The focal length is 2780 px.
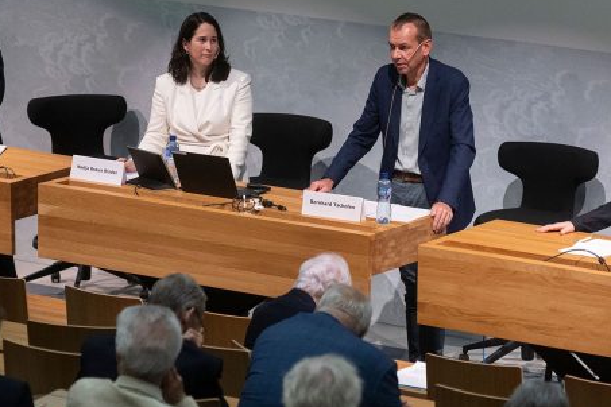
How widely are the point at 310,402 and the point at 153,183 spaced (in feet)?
21.5

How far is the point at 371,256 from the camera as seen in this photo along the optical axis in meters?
11.3

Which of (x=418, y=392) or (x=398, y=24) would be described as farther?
(x=398, y=24)

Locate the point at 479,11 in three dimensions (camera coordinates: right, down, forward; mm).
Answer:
(917, -1013, 14657)

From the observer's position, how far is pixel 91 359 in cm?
794

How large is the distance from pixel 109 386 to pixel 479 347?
20.6 feet

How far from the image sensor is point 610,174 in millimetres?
14267

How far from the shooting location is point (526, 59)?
1455 centimetres

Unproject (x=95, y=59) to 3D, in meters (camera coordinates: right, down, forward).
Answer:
(-1.30, -0.89, 17.14)

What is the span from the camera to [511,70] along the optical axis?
14641mm

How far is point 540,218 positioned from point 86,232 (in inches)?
96.1

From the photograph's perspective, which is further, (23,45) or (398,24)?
(23,45)

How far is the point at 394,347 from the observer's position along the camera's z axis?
563 inches

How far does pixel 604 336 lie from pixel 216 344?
1477 mm

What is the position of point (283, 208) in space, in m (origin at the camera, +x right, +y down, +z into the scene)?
(-0.09, 0.02, 12.17)

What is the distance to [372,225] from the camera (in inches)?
457

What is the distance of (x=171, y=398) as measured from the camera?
7178mm

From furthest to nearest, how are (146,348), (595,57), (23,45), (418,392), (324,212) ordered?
1. (23,45)
2. (595,57)
3. (324,212)
4. (418,392)
5. (146,348)

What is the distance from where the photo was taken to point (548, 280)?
10705mm

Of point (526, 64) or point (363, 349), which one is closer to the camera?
point (363, 349)

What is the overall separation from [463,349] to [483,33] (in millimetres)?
2222

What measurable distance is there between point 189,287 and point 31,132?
9279 millimetres

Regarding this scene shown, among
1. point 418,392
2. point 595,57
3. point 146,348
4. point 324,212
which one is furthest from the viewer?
point 595,57
